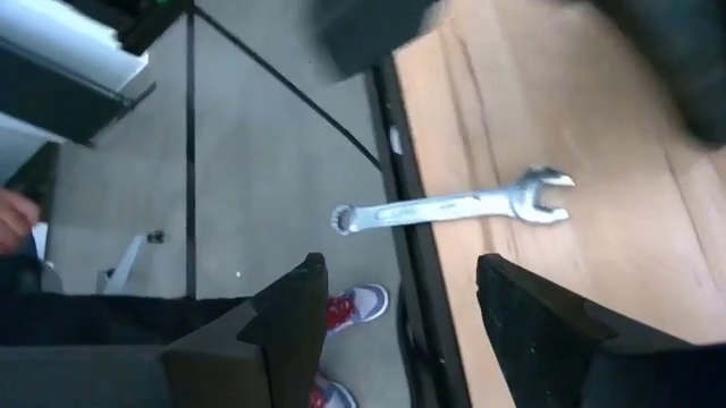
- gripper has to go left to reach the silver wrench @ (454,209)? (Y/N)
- N.
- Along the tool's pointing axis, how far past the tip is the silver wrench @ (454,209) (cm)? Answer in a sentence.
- That'd be 5.4 cm.
